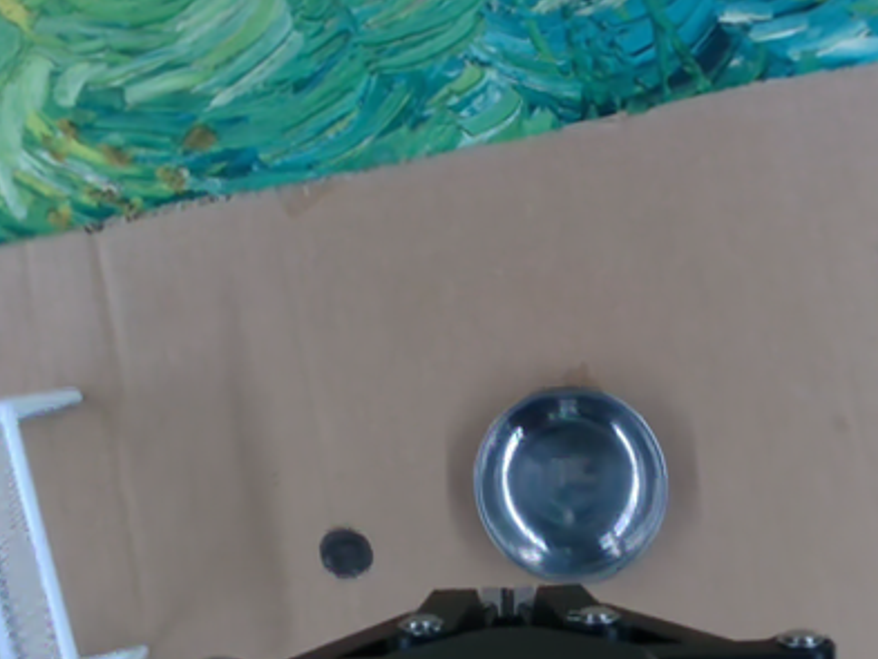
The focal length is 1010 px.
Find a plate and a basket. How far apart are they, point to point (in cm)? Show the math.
Plate: pixel (570, 483), depth ≈ 41.3 cm
Basket: pixel (18, 555), depth ≈ 38.8 cm
Offset in the image plane ≈ 21.4 cm
Depth offset = 41.3 - 38.8 = 2.5 cm
Total distance = √(offset in the image plane² + depth offset²) = √(21.4² + 2.5²) = 21.5 cm
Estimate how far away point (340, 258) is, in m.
0.43
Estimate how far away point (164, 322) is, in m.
0.43
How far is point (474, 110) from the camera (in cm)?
43.7
